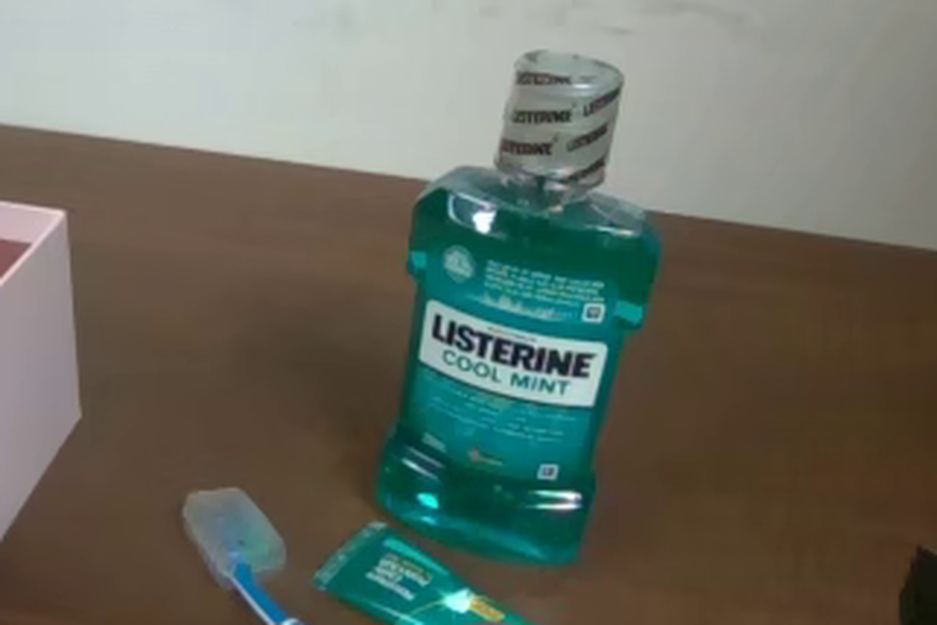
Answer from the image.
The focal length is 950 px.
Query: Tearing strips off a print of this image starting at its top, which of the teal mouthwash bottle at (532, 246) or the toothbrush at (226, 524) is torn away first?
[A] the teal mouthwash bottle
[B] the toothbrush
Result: A
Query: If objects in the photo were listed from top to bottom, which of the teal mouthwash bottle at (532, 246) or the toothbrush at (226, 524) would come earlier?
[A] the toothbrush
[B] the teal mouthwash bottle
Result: B
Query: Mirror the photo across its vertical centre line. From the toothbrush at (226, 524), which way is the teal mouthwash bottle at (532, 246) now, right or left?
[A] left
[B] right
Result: A
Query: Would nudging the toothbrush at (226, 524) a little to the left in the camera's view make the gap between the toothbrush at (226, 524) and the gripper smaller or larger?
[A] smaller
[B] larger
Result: B
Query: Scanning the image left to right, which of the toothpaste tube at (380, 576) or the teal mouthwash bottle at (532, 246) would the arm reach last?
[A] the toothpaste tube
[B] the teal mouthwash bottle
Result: B
